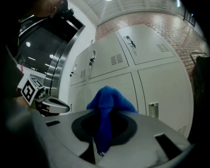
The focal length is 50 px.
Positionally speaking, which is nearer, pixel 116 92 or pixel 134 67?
pixel 116 92

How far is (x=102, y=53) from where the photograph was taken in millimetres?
338

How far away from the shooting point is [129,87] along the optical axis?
0.204 meters

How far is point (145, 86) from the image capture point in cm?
17.1

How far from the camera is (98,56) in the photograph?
0.351 meters

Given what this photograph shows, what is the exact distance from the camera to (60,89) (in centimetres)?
41.9

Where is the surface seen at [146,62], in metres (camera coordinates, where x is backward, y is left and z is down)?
(-0.184, -0.192, -0.098)

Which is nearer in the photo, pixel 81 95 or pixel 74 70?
pixel 81 95

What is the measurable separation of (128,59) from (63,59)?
68.2 centimetres

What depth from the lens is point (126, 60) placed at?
0.236m

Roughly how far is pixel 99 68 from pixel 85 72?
13.3cm

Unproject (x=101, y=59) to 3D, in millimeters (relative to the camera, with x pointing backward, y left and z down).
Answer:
(-322, 23, -162)

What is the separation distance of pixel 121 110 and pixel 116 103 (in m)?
0.018

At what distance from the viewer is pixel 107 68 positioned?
283mm

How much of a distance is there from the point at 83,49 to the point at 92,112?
107.2cm

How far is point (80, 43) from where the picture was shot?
74.1 cm

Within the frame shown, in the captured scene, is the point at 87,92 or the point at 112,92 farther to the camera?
the point at 87,92

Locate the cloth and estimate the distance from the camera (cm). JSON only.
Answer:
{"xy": [106, 105], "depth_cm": 9.3}
